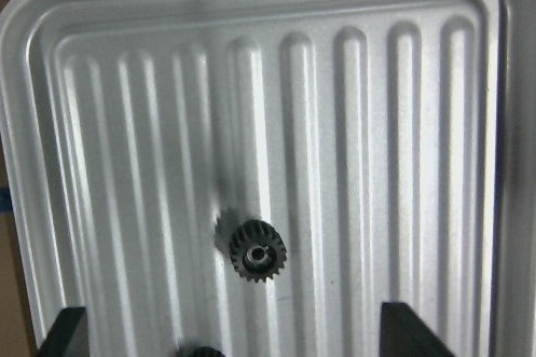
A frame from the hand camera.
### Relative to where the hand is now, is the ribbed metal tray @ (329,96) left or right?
right

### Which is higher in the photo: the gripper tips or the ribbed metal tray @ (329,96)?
the ribbed metal tray @ (329,96)

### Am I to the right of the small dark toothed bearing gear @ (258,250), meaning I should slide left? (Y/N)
N

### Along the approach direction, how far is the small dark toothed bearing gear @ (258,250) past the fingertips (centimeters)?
3.9 centimeters

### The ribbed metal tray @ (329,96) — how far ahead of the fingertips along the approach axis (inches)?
1.6 inches

